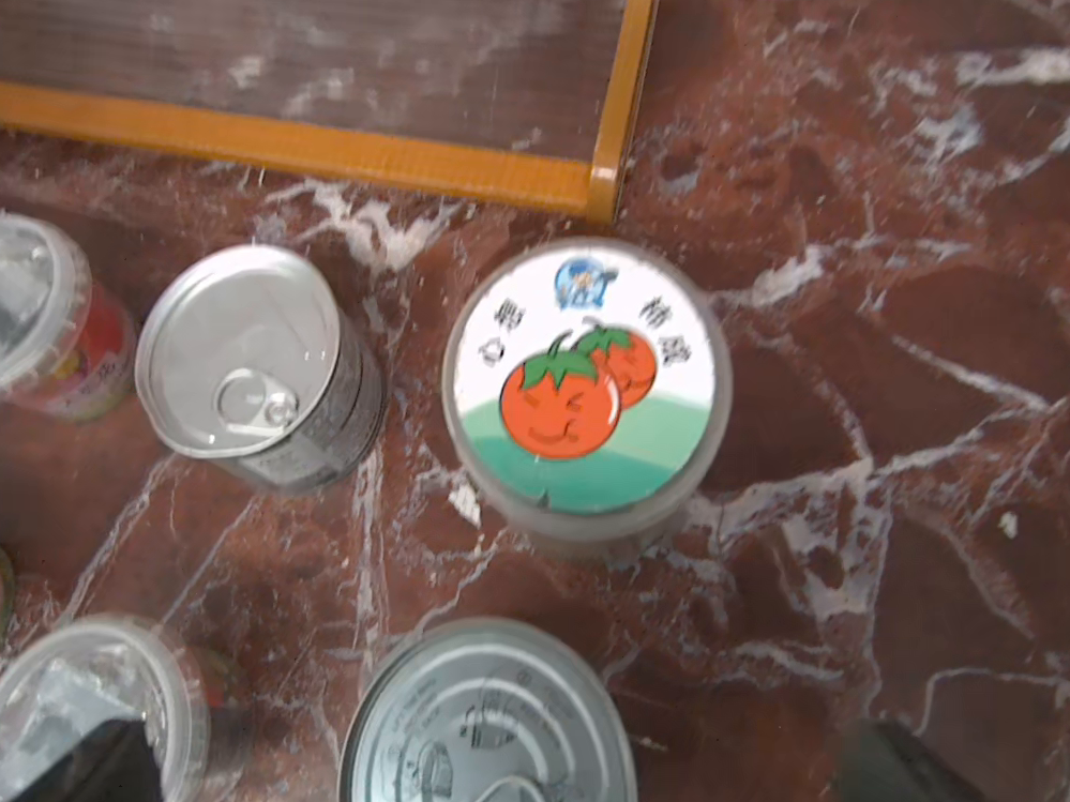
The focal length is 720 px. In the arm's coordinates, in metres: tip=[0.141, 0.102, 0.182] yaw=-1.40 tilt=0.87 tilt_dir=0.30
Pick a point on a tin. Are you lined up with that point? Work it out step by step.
Tin: at (485, 772)
Going straight down, the gripper lands at: (556, 708)
Offset right in the picture ≈ -0.018 m
Offset up in the picture ≈ -0.014 m
Picture right, in the arm's axes = (cos(yaw), sin(yaw)) = (cos(-1.40), sin(-1.40)) = (0.170, -0.985)
Picture up, in the arm's axes = (-sin(yaw), cos(yaw)) = (0.985, 0.170)
Move = offset right · picture right + offset up · picture up = -0.018 · (0.170, -0.985) + (-0.014) · (0.985, 0.170) = (-0.017, 0.015) m
New position = tip + move = (0.141, 0.102) + (-0.017, 0.015) = (0.124, 0.117) m
Distance to move = √((-0.017)² + 0.015²) = 0.023 m
Lined up (within 0.02 m)? 0.023 ≥ 0.02, so no
